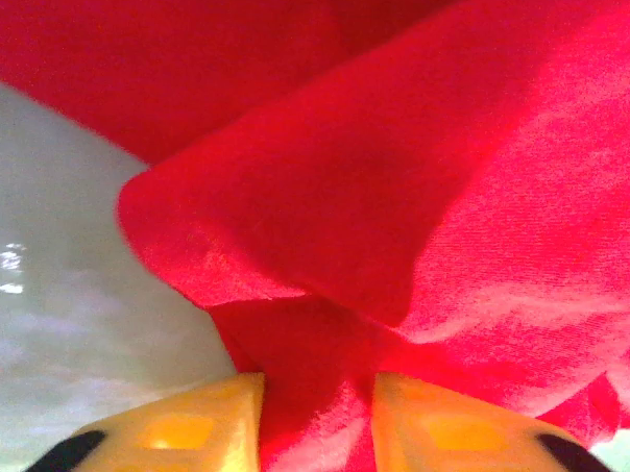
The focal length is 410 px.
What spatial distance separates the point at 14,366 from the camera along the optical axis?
7.1 cm

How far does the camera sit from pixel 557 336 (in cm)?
10.1

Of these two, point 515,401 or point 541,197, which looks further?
point 515,401

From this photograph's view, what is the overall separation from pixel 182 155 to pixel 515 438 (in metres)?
0.069

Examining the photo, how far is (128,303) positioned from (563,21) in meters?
0.090

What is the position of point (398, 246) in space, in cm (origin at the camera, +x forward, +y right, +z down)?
(8.0, 1.6, 0.2)

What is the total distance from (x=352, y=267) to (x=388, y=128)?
0.088ft

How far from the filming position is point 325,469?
3.88 inches

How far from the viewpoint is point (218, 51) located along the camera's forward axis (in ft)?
0.202

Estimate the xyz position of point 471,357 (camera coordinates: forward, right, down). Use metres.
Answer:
(0.099, 0.038, 0.030)

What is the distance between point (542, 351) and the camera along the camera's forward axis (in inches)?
3.99

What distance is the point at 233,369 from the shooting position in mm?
88

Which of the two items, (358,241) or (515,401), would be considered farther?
(515,401)

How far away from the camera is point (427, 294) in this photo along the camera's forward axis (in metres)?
0.085

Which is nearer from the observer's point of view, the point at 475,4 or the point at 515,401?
the point at 475,4

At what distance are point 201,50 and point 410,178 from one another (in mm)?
41

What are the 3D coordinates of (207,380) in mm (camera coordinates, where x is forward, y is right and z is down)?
(87, -23, 31)

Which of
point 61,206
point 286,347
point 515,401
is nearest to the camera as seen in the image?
point 61,206

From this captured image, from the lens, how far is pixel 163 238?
69 millimetres

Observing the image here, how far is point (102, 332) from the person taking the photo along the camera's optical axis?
0.245ft

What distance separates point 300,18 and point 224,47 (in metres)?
0.013

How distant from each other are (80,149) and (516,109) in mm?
74

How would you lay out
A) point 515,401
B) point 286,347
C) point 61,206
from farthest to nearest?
point 515,401
point 286,347
point 61,206
